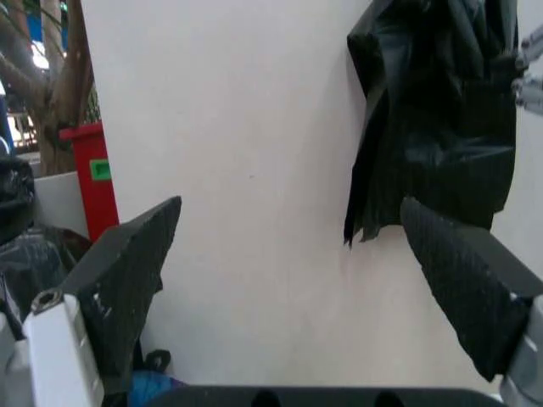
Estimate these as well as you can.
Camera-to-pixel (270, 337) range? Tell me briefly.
59.0cm or so.
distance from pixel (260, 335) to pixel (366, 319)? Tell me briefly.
Looks like 22.7cm.
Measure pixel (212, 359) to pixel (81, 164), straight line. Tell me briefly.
Roughly 48.0cm in a straight line.
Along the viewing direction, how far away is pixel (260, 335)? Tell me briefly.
Maybe 58.9cm.
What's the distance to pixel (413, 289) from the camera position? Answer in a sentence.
Its depth is about 56.7cm.
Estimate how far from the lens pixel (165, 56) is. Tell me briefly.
46.7cm or so.
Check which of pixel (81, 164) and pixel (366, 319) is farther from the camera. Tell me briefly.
Pixel (81, 164), I'd say.
